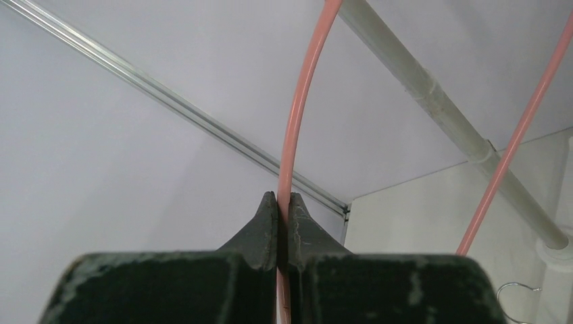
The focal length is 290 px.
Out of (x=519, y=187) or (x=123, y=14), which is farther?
(x=123, y=14)

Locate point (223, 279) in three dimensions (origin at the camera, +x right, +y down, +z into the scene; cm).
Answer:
(-0.7, 1.3, 3.2)

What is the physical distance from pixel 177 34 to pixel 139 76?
7.02 inches

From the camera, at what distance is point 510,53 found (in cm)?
40.9

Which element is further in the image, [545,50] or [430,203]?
[430,203]

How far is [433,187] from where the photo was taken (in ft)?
2.082

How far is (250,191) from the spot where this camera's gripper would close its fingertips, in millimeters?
614

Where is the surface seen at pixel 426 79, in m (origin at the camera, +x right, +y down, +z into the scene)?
(0.112, -0.067, 0.234)

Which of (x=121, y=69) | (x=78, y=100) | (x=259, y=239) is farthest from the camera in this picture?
(x=121, y=69)

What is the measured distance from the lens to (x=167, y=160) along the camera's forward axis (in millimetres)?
661

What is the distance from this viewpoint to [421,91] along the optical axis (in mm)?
237

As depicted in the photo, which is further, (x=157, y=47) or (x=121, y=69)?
(x=121, y=69)

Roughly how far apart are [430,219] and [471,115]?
0.223 meters

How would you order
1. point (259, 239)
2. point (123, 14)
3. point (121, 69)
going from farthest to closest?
point (121, 69)
point (123, 14)
point (259, 239)

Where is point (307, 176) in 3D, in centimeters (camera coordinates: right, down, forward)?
(5.6, 3.8, 82.1)

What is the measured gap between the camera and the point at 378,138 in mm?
620

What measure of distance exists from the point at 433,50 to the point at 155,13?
0.487m

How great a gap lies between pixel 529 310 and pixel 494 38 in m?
0.377

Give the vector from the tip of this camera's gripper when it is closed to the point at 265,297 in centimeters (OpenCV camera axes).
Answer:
(-0.3, 0.8, -9.4)

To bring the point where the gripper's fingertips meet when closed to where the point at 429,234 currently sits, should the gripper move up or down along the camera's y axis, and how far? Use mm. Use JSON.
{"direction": "down", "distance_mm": 126}

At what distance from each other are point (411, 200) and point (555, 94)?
1.063ft

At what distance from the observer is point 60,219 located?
20.37 inches

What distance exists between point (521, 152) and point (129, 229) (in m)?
0.751

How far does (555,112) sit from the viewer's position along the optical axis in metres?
0.455

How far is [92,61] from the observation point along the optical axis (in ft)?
2.101

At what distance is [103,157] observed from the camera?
23.24 inches

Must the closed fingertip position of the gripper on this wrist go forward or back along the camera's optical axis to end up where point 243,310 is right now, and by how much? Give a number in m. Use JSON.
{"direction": "back", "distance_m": 0.109}
